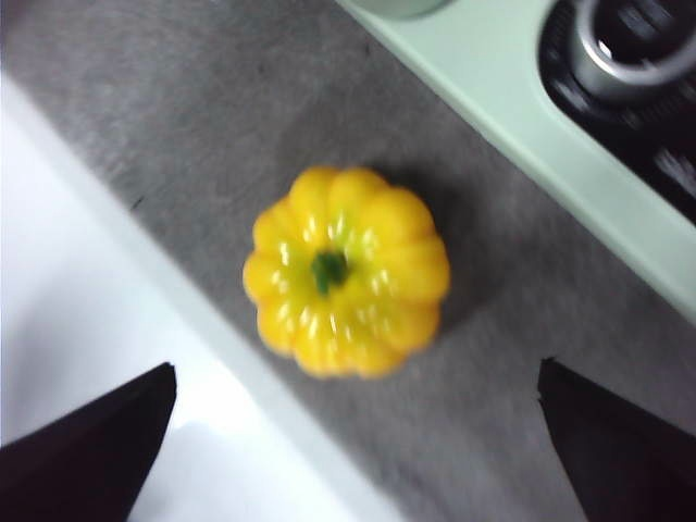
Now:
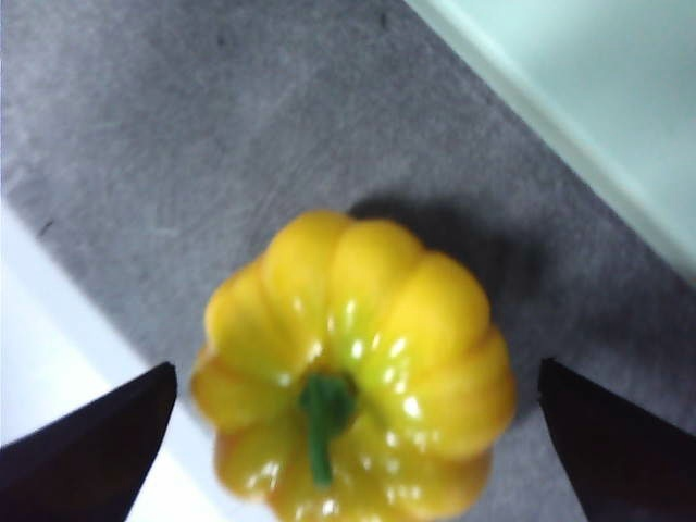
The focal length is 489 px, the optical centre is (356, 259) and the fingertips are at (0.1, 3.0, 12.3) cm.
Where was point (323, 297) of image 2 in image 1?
[324, 211]
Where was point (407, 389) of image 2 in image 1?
[375, 258]
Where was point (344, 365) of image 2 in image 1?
[338, 248]
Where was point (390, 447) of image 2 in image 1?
[369, 294]
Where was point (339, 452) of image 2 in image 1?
[338, 299]
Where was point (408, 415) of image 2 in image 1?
[377, 274]
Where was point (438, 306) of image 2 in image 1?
[393, 211]
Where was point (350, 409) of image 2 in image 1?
[343, 272]
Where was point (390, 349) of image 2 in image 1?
[364, 236]
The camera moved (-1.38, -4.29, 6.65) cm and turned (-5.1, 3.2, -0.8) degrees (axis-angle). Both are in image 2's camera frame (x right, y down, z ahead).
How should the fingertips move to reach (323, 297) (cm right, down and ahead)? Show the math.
In image 1: (324, 211)
Lens distortion: small
With the camera's turn undone = (324, 211) rotated by (5.1, -3.2, 0.8) degrees = (297, 166)
Disparity in y = 166 − 297 = -131 px
Pixels from centre = 166 − 259 = -93 px
Depth = (focal length × move down − pixels from centre × move ahead) ÷ disparity = (489 × (-4.29) − (-93) × 6.65) ÷ (-131) = (-2097.81 − (-618.45)) ÷ (-131) = -1479.36 ÷ (-131) = 11.3 cm
Right of the camera = (x − centre x) × depth ÷ focal length = (323 − 356) × 11.3 ÷ 489 = -0.8 cm
Down from the camera = (y − centre y) × depth ÷ focal length = (297 − 259) × 11.3 ÷ 489 = 0.9 cm
Offset = (right, down, depth) − fingertips = (-0.8, 0.9, 11.3) − (0.1, 3.0, 12.3) = (-0.9, -2.1, -1.0) cm
Would closing now pinch that exact spot? no
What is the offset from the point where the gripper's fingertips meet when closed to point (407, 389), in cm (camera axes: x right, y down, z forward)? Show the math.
In image 1: (375, 258)
Lens distortion: small
With the camera's turn undone = (375, 258) rotated by (5.1, -3.2, 0.8) degrees = (348, 214)
Disparity in y = 214 − 389 = -175 px
Pixels from centre = 214 − 259 = -45 px
Depth = (focal length × move down − pixels from centre × move ahead) ÷ disparity = (489 × (-4.29) − (-45) × 6.65) ÷ (-175) = (-2097.81 − (-299.25)) ÷ (-175) = -1798.56 ÷ (-175) = 10.3 cm
Right of the camera = (x − centre x) × depth ÷ focal length = (407 − 356) × 10.3 ÷ 489 = 1.1 cm
Down from the camera = (y − centre y) × depth ÷ focal length = (389 − 259) × 10.3 ÷ 489 = 2.7 cm
Offset = (right, down, depth) − fingertips = (1.1, 2.7, 10.3) − (0.1, 3.0, 12.3) = (1.0, -0.3, -2.0) cm
Would closing now pinch that exact spot? yes
